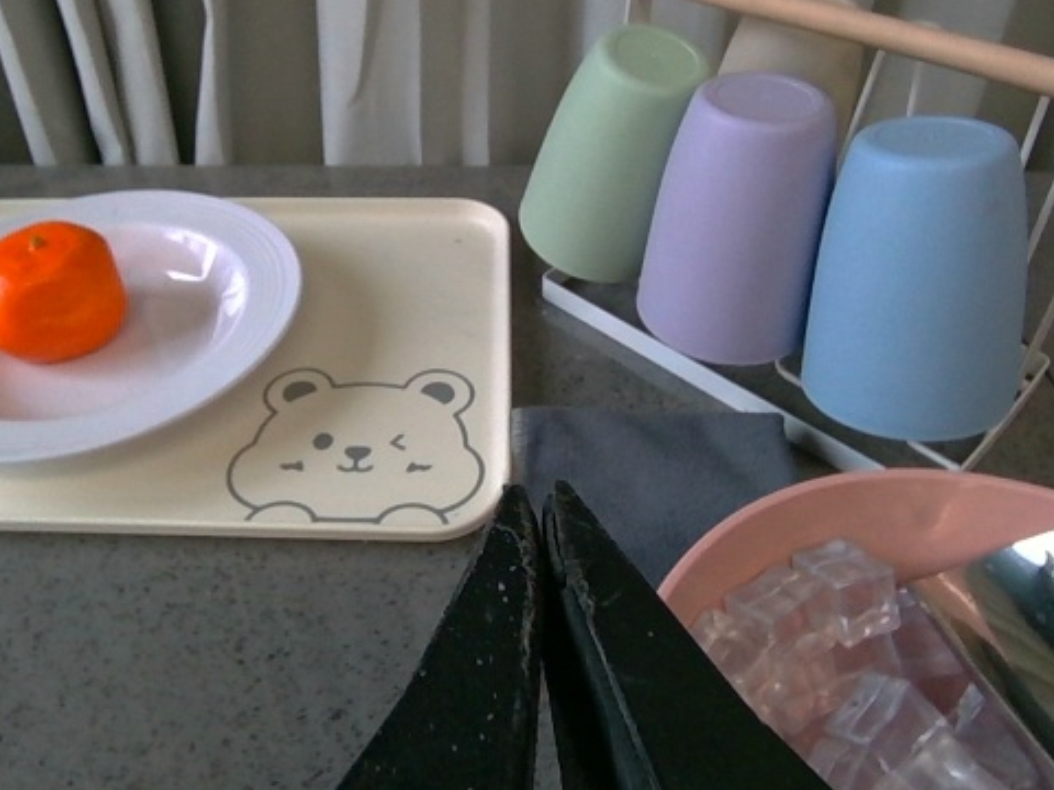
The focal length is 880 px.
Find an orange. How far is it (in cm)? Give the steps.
Location: (45, 286)
Edge pixels: (24, 229), (71, 359)
Size in pixels = sqrt((71 - 24)^2 + (359 - 229)^2) = 138 px
True size: about 6.9 cm
Distance = focal length * true size / size in pixels = 880 * 6.9 / 138 = 44.0 cm
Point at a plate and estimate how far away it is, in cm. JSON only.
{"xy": [211, 275], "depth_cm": 50.0}
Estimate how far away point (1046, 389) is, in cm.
43.1
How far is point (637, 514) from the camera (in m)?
0.35
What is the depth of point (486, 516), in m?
0.36
